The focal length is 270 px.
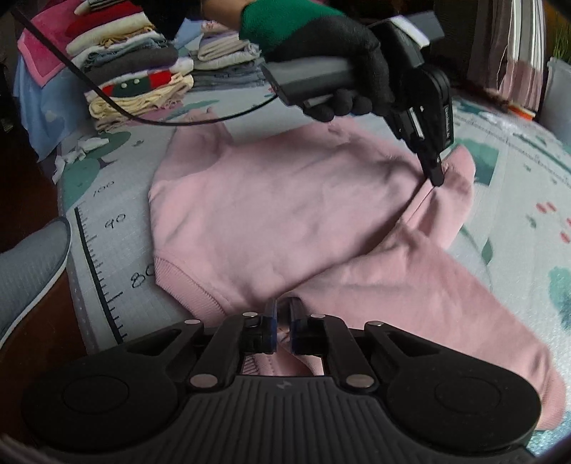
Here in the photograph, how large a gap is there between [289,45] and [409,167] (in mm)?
211

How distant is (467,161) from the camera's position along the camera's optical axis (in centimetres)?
27.3

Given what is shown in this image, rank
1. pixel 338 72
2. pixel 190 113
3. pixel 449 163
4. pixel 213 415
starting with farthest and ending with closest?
pixel 190 113 → pixel 449 163 → pixel 338 72 → pixel 213 415

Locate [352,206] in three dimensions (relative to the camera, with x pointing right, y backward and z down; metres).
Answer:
(0.070, -0.257, -0.036)

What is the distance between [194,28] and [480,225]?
1008mm

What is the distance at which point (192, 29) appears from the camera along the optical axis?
67.6 cm

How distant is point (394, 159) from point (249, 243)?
228 mm

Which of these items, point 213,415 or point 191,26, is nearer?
point 213,415

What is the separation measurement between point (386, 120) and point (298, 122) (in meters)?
0.191

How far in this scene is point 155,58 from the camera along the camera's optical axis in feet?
1.524

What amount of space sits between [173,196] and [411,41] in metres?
0.274

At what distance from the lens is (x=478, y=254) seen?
21.7cm

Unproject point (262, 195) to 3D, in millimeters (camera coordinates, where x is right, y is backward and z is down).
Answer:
(-20, -271, -48)

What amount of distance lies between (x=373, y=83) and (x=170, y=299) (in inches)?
9.68

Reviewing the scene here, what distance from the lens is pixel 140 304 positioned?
193mm

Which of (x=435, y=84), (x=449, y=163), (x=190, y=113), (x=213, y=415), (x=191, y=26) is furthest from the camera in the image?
(x=191, y=26)

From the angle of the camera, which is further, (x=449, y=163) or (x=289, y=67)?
(x=449, y=163)

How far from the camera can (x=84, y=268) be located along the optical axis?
0.219 metres

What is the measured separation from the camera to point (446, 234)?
226mm

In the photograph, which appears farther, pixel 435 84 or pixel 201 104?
pixel 201 104

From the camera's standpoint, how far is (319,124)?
0.380 metres

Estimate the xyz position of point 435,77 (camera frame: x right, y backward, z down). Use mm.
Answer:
(126, -160, -134)

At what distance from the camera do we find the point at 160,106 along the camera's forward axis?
1.801ft
